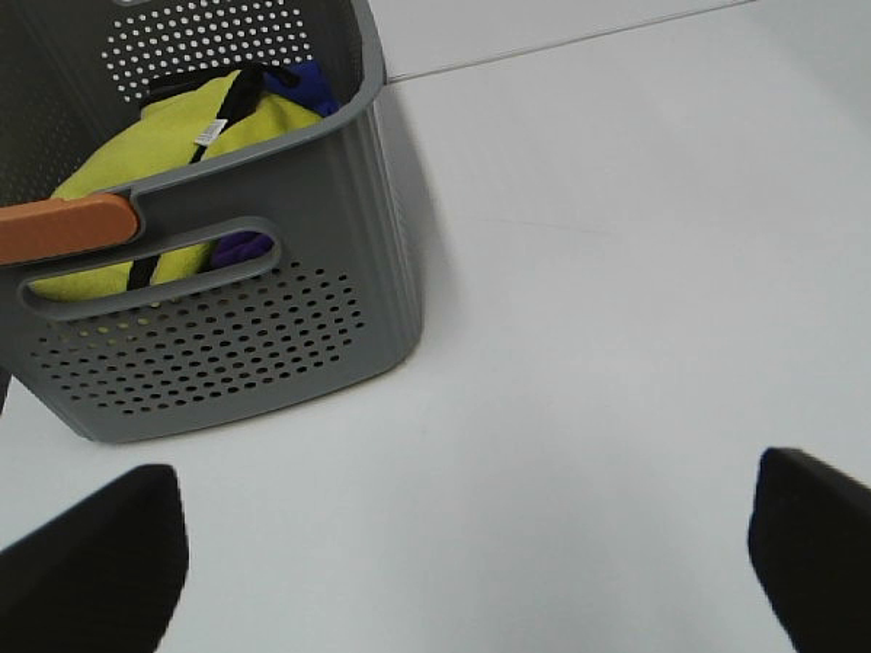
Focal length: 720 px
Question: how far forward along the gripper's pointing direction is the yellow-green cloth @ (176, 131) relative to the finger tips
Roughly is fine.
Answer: 0.36 metres along the approach axis.

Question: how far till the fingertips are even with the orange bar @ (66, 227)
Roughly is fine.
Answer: Around 0.17 metres to go.

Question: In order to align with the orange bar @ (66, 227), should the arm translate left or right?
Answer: I'd say left.

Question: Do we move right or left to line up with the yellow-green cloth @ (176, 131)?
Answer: Left.

